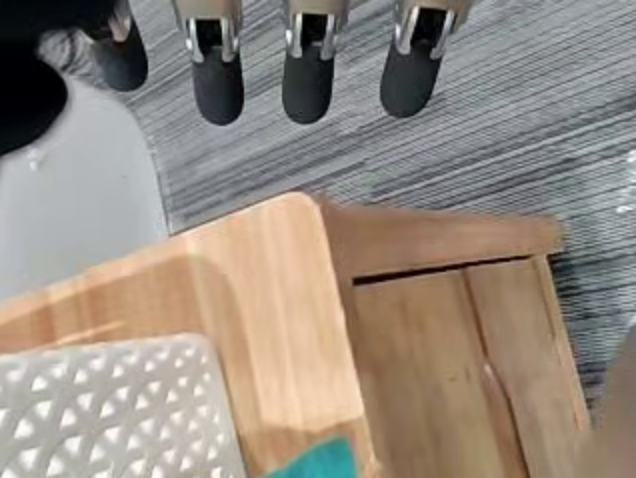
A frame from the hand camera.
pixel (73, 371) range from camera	177 mm
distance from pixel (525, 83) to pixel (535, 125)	44 mm
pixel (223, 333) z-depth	236 mm
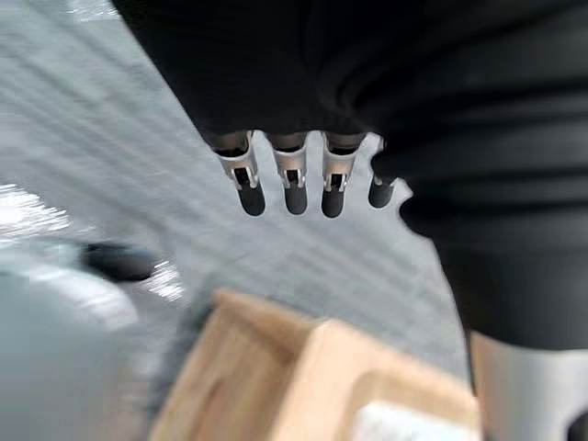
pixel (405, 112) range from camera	58 mm
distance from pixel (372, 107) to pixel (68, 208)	641 mm
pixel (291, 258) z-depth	700 mm
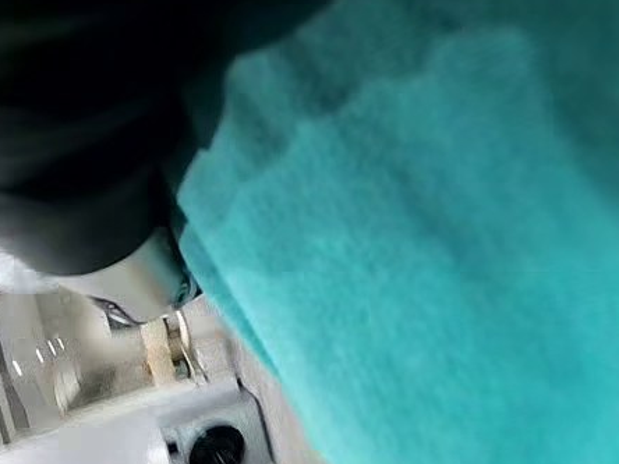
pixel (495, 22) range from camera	59 mm
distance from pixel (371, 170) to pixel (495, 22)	24 mm
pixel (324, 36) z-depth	64 mm
